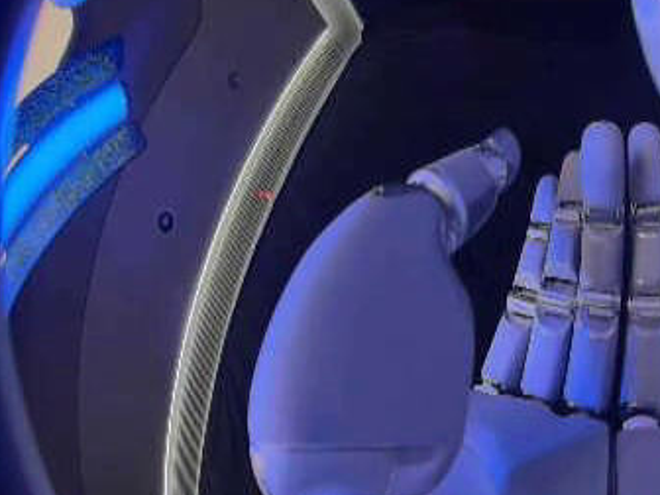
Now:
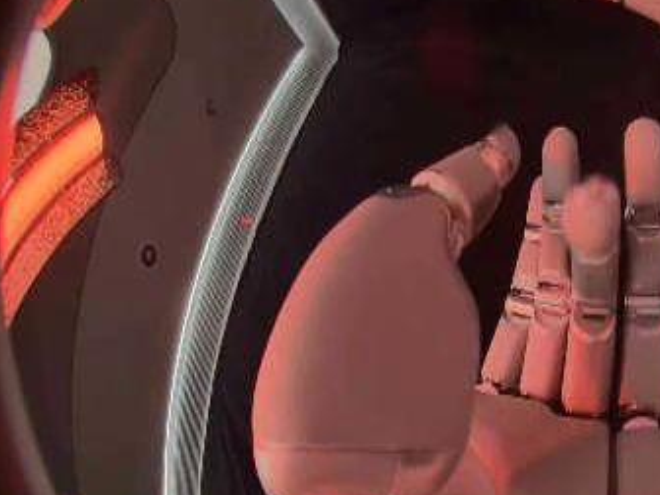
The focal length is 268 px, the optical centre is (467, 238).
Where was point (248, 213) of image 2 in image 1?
[266, 187]
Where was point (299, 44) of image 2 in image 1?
[323, 24]
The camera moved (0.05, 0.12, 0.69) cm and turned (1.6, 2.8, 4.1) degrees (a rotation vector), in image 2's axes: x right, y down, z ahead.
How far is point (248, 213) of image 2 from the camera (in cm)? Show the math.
In image 1: (266, 187)
Lens distortion: too large to triangulate
Depth by eye ≈ 108.5 cm
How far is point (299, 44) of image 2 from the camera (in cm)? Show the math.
In image 1: (323, 24)
Lens distortion: too large to triangulate
Depth by eye ≈ 142.7 cm
